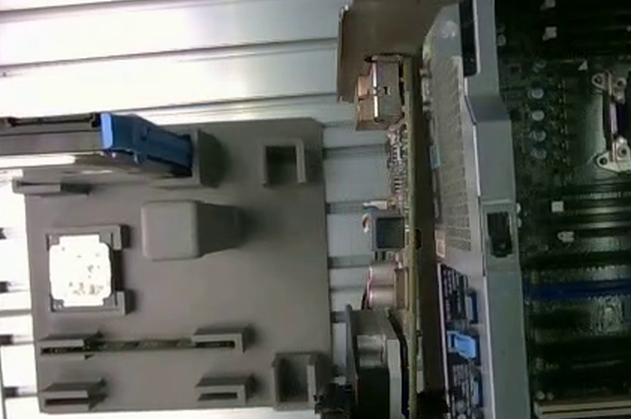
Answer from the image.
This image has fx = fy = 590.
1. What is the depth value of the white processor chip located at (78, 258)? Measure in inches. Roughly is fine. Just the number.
16
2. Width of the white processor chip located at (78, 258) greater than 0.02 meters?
Yes
